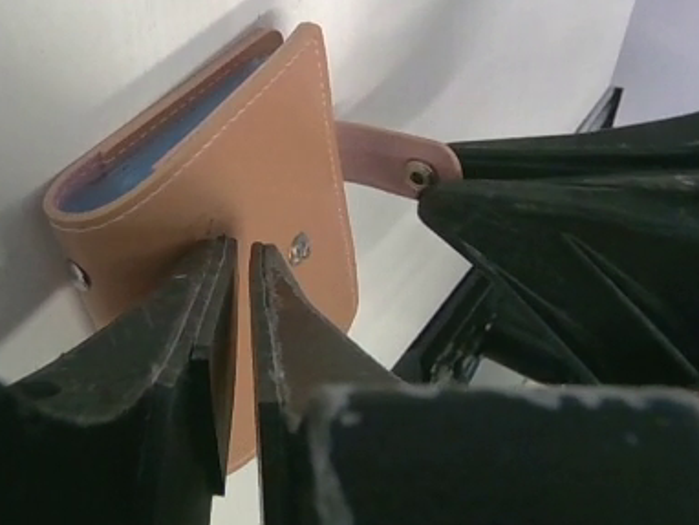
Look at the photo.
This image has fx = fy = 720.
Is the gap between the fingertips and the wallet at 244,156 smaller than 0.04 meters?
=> yes
